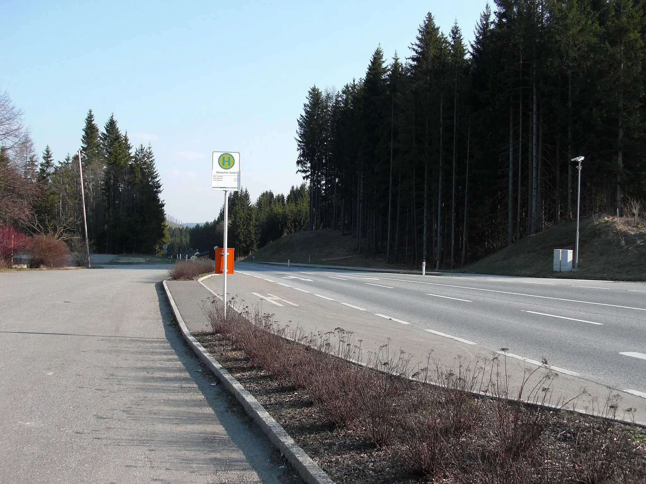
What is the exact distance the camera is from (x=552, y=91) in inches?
1266

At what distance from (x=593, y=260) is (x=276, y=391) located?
27093 mm

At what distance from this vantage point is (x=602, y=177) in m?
31.6

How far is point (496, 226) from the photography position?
42.1 meters

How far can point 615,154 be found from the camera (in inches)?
1208

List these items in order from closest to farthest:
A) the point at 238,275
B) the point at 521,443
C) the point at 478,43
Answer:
the point at 521,443 < the point at 238,275 < the point at 478,43

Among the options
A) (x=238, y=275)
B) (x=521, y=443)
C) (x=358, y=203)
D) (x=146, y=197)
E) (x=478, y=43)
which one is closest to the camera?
(x=521, y=443)

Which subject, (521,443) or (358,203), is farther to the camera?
(358,203)

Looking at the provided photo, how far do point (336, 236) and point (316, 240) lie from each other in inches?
120

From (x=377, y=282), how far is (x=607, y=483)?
21752 mm

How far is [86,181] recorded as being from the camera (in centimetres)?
6712

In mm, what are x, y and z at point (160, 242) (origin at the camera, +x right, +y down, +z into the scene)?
(-27192, 132, 79000)

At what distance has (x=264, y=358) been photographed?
6488 mm

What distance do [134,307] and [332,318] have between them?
6.08 metres

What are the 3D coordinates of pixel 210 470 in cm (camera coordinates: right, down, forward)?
(-90, 183, 378)

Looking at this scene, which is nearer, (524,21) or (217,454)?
(217,454)

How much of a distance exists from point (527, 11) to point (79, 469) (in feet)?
128

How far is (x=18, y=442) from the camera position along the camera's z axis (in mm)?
4332

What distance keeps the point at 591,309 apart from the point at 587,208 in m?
28.7

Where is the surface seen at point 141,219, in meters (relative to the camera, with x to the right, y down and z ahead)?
(-27.04, -3.32, 70.62)

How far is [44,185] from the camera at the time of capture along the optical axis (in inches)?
2056

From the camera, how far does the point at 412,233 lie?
49469 mm

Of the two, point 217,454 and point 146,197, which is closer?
point 217,454
